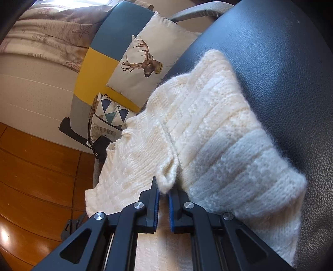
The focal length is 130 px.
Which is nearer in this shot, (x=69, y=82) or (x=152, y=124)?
(x=152, y=124)

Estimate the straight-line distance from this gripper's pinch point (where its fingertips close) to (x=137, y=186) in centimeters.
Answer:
3.7

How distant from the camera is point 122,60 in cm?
53.0

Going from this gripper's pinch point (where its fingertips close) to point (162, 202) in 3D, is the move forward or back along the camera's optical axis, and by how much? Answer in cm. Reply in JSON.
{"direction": "back", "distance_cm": 2.3}

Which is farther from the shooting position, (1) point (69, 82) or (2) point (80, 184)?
(2) point (80, 184)

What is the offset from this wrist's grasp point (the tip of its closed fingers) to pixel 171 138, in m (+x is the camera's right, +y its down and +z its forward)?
(0.007, -0.044, 0.003)

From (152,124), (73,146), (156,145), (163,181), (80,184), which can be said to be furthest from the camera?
(73,146)

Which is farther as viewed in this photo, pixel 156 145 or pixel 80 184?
pixel 80 184

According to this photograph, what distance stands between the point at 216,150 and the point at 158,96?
13.8cm

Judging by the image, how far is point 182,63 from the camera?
0.19 metres

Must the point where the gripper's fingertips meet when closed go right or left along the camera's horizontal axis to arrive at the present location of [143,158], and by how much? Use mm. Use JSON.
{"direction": "left", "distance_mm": 26}

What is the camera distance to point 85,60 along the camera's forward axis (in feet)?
1.94

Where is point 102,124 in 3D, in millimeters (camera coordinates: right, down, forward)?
(-390, -132, 741)

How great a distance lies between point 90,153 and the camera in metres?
1.50

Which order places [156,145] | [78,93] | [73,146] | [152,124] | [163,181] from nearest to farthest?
1. [163,181]
2. [156,145]
3. [152,124]
4. [78,93]
5. [73,146]

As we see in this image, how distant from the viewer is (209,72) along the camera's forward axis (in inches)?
3.59

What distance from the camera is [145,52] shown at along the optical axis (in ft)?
1.56

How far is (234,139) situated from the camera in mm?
67

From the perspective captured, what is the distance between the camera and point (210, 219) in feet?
0.23

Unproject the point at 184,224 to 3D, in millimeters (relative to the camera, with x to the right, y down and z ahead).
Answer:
(12, 47, 66)

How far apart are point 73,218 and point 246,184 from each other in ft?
4.64

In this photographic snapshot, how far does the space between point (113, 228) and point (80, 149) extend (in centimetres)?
172.5

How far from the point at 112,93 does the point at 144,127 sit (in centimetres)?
64.3

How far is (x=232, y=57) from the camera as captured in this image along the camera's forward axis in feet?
0.34

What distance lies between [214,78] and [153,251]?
182 mm

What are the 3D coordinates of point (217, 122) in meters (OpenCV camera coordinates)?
(0.036, -0.016, 0.080)

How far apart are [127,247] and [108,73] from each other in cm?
82.0
